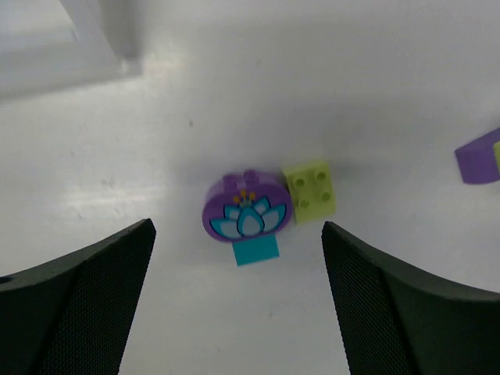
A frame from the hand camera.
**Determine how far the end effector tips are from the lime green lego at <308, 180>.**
3.5 inches from the fingertips.

